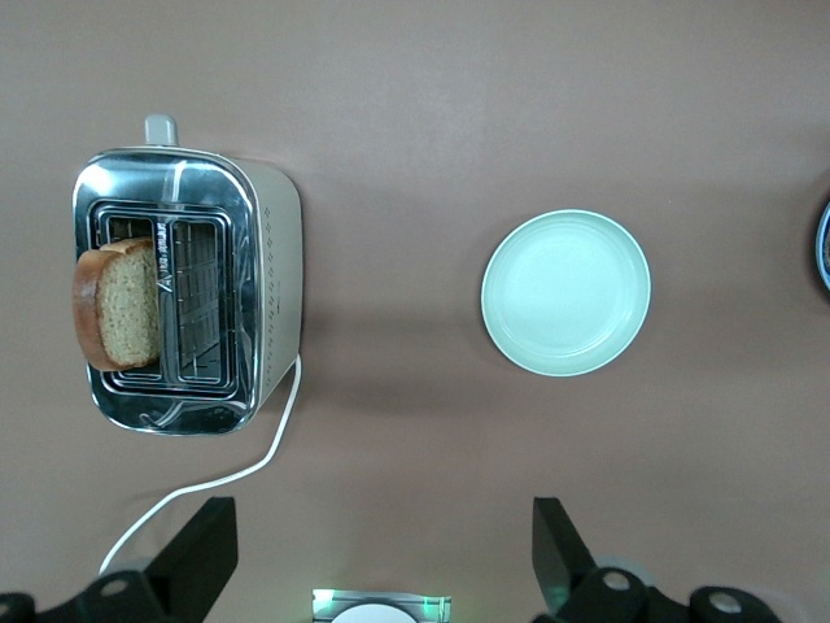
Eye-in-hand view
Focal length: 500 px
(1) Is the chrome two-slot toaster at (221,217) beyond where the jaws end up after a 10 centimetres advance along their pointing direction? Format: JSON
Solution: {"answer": true}
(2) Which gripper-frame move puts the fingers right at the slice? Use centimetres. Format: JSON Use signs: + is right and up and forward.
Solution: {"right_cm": -23, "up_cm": 6, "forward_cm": 23}
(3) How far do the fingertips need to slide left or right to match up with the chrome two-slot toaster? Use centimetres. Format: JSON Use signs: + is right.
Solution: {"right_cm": -15}
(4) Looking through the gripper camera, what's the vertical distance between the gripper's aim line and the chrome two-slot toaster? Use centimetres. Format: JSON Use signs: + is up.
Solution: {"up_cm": 12}
